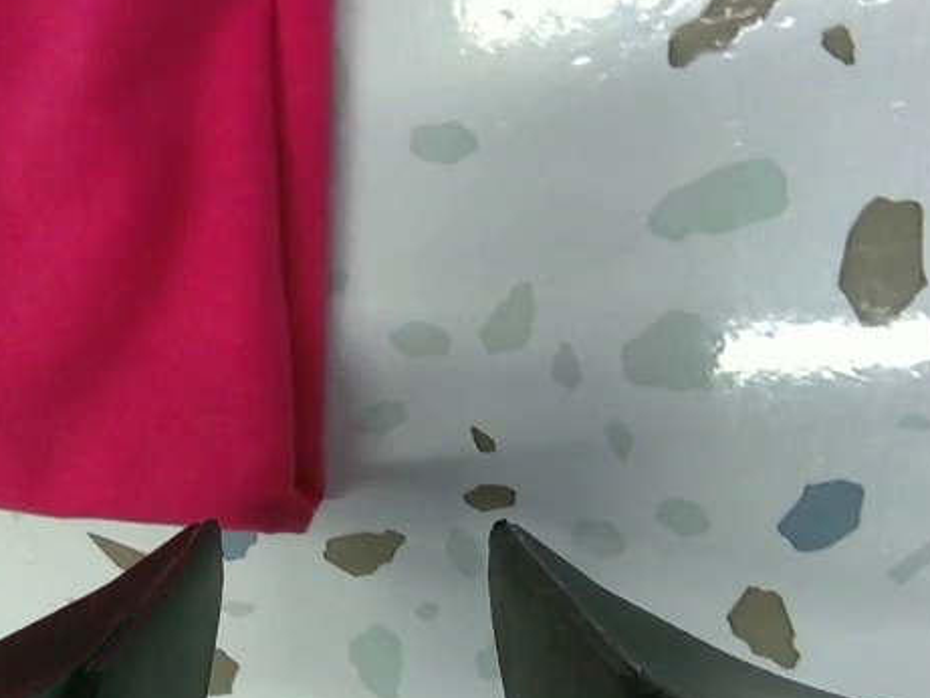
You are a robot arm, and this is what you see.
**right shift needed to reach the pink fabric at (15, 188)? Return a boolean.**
false

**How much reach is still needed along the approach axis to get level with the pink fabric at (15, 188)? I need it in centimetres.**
4.6 centimeters

